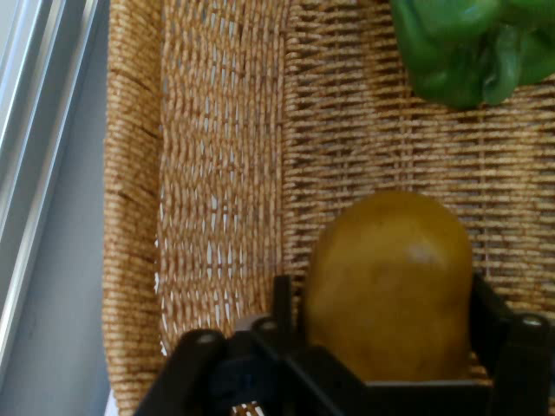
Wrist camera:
How far is the spot at pixel (75, 55) from the rounded yellow-brown potato near (390, 287)? Report lengths in metres. Digits only. 0.286
depth check: the rounded yellow-brown potato near (390, 287) beyond the spot at pixel (236, 22)? Return a boolean. false
For this image, determine the depth of the spot at pixel (23, 207). Report lengths in metres. Digits only. 0.349
ok so the spot at pixel (75, 55) and the spot at pixel (377, 302), which one is further away from the camera in this shot spot at pixel (75, 55)
Estimate the extra distance from the camera to the spot at pixel (8, 185) compared with the spot at pixel (314, 47). Report lengths in metres. Digits only. 0.104
Where along the depth axis is the spot at pixel (14, 88), counting from the camera? Report lengths in metres. Digits only. 0.330
